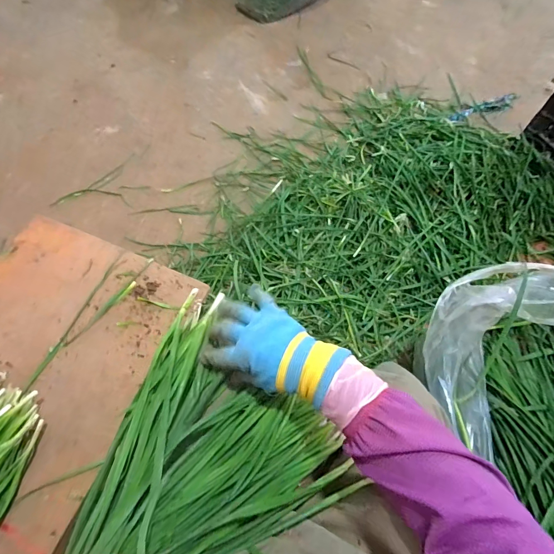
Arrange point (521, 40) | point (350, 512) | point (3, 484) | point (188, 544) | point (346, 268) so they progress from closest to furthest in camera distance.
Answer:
1. point (188, 544)
2. point (350, 512)
3. point (3, 484)
4. point (346, 268)
5. point (521, 40)

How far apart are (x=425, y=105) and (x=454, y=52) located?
16.06 inches

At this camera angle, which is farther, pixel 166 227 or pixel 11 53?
pixel 11 53

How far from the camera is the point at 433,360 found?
0.551m

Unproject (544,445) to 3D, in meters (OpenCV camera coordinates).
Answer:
(0.387, 0.243, 0.466)

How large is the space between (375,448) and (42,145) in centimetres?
152.7

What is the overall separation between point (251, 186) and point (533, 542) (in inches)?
41.29

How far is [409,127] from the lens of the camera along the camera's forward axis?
1162mm

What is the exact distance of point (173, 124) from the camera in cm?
124.9

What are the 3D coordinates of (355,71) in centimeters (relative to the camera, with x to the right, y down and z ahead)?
(33.2, -87.0, 136.6)

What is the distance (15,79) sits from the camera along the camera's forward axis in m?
1.412

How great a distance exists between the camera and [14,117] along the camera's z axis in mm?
1313

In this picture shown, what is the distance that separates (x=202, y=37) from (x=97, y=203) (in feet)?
3.148

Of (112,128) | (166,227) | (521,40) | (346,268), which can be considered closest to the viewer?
(346,268)

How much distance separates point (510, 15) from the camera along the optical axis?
4.777 feet

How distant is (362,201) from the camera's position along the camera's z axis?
97.2cm

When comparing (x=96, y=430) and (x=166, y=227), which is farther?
(x=166, y=227)

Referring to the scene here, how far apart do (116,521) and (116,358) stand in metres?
0.265

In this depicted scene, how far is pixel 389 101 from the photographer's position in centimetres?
126.9

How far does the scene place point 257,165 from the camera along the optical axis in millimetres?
1149

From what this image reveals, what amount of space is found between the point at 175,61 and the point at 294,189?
921mm

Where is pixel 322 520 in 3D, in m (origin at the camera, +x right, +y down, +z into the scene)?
(0.055, 0.293, 0.388)

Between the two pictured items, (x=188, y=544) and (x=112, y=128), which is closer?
(x=188, y=544)
